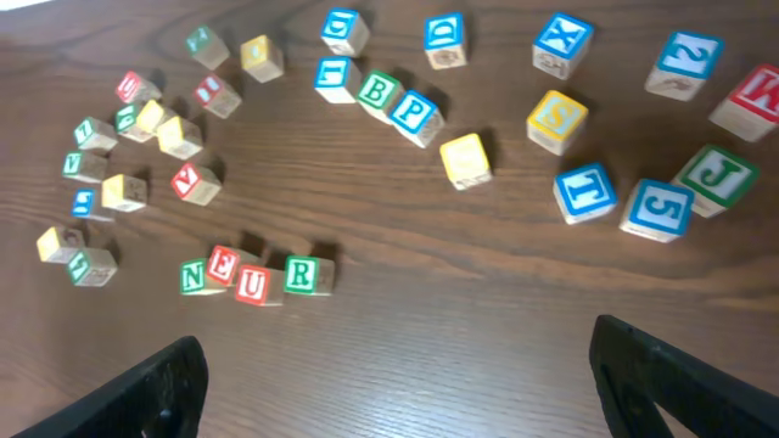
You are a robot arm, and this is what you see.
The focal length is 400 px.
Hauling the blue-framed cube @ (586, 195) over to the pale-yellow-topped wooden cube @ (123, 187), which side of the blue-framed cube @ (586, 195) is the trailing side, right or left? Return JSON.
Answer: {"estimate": "right"}
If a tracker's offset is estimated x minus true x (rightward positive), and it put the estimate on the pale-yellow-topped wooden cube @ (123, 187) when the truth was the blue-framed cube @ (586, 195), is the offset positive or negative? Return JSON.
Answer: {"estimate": "negative"}
